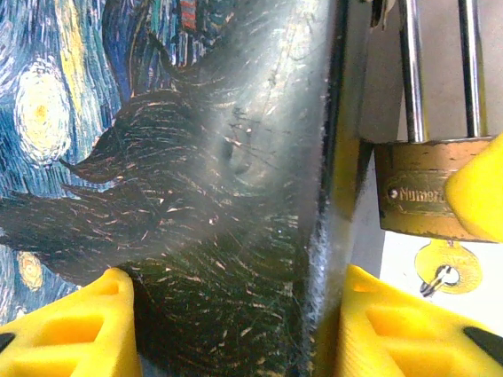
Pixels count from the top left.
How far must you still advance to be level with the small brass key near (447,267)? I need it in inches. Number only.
1.0
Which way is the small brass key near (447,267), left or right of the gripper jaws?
right
